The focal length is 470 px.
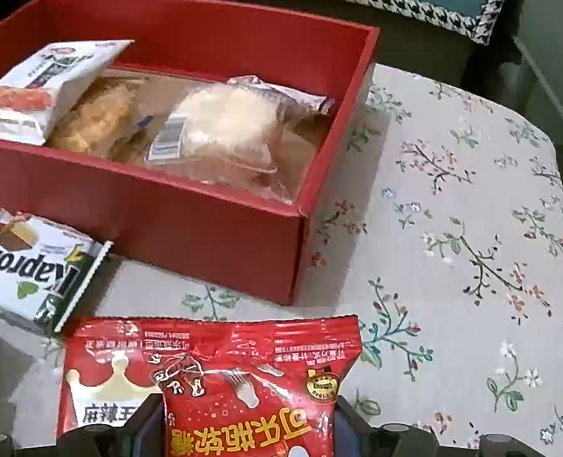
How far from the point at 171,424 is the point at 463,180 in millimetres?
251

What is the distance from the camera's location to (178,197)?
0.19 meters

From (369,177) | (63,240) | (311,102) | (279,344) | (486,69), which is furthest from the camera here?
(486,69)

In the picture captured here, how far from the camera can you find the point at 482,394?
8.11 inches

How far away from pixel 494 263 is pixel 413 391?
0.10m

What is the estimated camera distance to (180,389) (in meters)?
0.13

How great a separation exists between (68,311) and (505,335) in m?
0.22

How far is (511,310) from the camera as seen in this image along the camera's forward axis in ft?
0.78

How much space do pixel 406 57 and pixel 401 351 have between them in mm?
486

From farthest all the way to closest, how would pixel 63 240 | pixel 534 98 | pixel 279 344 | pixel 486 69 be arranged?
pixel 486 69 > pixel 534 98 > pixel 63 240 > pixel 279 344

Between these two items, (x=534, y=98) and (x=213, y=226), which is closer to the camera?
(x=213, y=226)

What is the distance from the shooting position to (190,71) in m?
0.36

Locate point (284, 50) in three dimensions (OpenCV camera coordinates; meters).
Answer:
(0.004, -0.127, 0.322)

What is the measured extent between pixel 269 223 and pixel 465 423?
0.423 feet

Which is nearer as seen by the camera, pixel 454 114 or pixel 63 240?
pixel 63 240

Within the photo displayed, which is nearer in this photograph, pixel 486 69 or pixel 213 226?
pixel 213 226

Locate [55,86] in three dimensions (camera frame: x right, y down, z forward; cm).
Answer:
(-13.5, -9.1, 25.8)

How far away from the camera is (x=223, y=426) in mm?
123

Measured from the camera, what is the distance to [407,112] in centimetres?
34.8

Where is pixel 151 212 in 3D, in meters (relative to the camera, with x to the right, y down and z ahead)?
(-0.058, -0.008, 0.207)

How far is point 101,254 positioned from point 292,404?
0.15 metres

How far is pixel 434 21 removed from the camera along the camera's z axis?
1.696 ft

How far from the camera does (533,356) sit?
0.22 m
